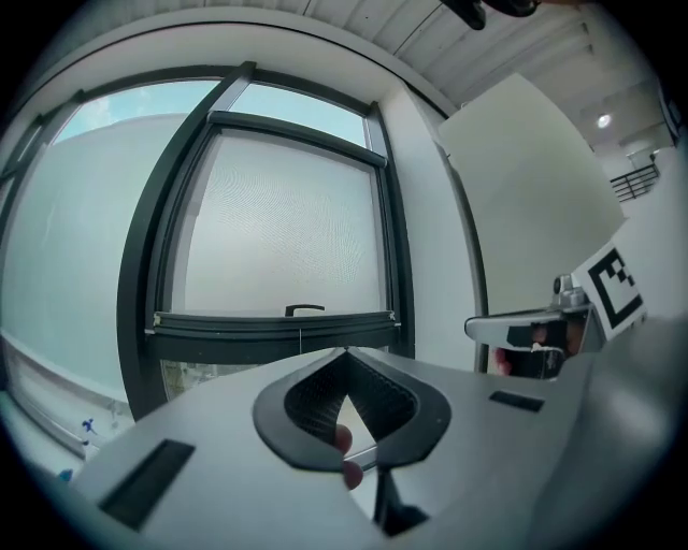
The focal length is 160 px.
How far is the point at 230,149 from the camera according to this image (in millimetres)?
493

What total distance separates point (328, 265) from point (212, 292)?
0.409 m

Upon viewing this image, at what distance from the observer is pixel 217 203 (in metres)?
0.458

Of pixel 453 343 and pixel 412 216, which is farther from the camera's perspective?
pixel 412 216

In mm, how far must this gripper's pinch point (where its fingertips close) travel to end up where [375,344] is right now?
523

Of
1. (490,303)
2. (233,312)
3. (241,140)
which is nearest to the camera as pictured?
(490,303)

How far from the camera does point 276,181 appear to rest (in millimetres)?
573

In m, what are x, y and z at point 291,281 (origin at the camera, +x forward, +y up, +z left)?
(0.544, -0.031, 0.183)

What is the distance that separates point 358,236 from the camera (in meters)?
0.706

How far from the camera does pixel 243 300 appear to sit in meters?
0.460

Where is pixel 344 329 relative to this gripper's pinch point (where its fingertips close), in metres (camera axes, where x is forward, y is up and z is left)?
(0.411, -0.134, 0.009)

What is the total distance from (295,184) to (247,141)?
31.3 centimetres

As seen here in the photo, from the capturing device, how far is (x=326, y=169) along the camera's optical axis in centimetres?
69.2

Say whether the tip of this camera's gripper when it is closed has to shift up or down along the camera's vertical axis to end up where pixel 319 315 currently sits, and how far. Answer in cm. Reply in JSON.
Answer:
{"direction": "down", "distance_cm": 9.0}

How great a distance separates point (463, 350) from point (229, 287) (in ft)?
2.515

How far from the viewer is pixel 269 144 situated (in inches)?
22.64

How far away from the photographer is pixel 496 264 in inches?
13.85

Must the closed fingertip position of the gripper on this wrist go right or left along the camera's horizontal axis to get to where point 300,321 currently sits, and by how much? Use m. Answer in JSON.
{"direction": "left", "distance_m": 0.146}

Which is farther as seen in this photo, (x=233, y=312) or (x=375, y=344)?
(x=375, y=344)

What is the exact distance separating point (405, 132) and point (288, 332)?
3.489ft

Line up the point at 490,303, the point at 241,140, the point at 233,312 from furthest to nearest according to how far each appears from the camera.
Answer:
the point at 241,140, the point at 233,312, the point at 490,303

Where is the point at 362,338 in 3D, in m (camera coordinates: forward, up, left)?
(0.550, -0.235, -0.064)

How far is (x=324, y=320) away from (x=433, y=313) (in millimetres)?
394

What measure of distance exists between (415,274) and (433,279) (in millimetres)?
91

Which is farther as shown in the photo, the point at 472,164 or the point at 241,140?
the point at 241,140

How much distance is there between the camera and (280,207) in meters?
0.566

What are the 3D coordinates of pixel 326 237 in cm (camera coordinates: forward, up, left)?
(63.3, 14.0, 7.4)
